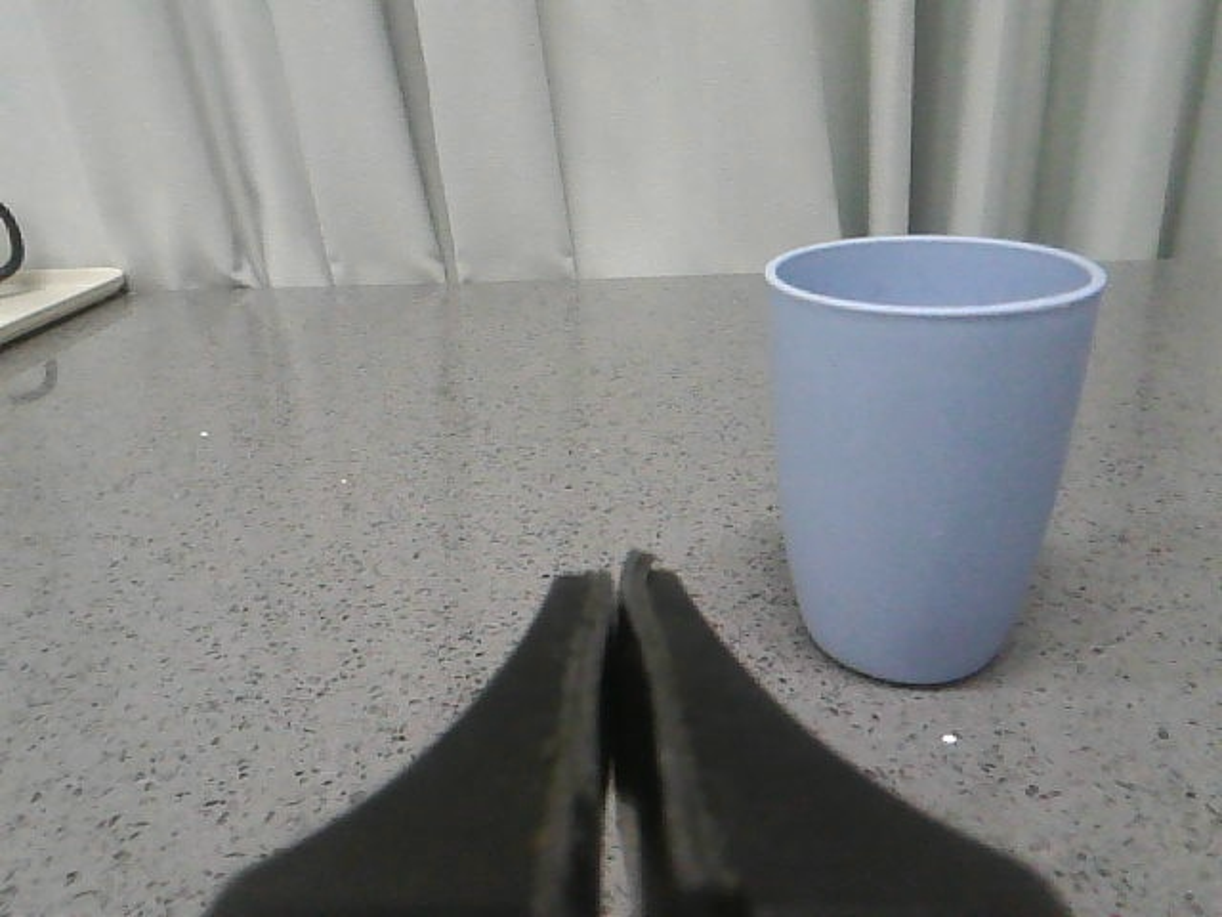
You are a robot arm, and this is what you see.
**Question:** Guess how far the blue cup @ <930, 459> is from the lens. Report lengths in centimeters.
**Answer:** 21.1

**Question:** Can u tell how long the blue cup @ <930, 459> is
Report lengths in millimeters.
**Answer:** 121

